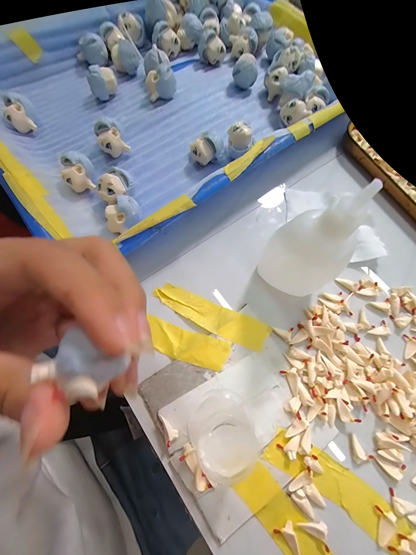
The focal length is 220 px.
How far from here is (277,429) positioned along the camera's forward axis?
134 mm

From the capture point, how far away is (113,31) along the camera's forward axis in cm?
22.3

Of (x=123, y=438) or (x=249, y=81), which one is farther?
(x=123, y=438)

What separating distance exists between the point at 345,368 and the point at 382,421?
3.7 cm

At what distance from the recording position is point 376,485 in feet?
0.429

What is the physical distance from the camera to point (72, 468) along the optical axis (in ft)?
0.721

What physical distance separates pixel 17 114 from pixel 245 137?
19.9cm

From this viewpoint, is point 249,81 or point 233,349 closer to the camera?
point 233,349

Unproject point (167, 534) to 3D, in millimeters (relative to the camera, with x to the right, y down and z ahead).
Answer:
(-46, 292, 255)

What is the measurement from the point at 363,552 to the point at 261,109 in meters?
0.333

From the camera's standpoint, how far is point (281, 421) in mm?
136

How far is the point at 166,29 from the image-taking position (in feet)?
0.744

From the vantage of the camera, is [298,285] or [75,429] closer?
[298,285]

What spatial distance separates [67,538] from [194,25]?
463mm

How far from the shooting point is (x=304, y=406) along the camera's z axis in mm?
140

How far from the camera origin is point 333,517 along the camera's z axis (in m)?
0.126

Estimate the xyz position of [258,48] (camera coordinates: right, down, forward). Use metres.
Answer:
(0.055, -0.249, 0.244)

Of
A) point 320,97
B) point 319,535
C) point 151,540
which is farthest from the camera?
point 151,540

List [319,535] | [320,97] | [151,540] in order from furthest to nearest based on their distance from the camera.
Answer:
[151,540]
[320,97]
[319,535]

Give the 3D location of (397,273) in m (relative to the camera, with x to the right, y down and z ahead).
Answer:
(0.147, -0.003, 0.174)

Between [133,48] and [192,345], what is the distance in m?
0.277

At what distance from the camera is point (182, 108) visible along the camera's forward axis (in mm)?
215

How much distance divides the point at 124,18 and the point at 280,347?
338 millimetres
